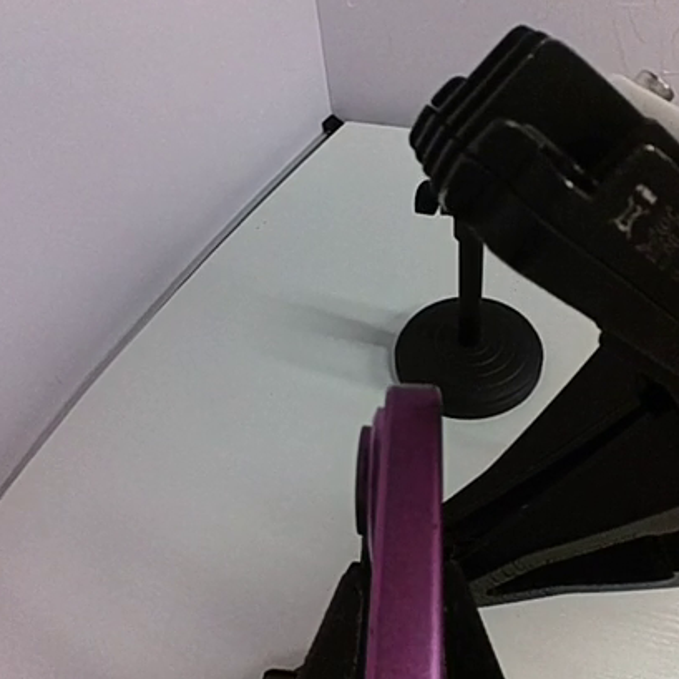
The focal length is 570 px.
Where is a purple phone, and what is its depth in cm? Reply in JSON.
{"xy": [400, 449], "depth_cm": 6.6}
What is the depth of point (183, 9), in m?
0.473
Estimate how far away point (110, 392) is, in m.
0.434
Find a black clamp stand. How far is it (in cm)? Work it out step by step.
Location: (470, 346)
Opposite edges: (428, 306), (541, 362)
Apparent span = √((541 - 428)² + (362 - 306)²) = 126 px
Actual span ≈ 10.0 cm
Distance from the camera = focal length × actual span / apparent span = 570 × 10.0 / 126 = 45.2 cm
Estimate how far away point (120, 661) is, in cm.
27.2
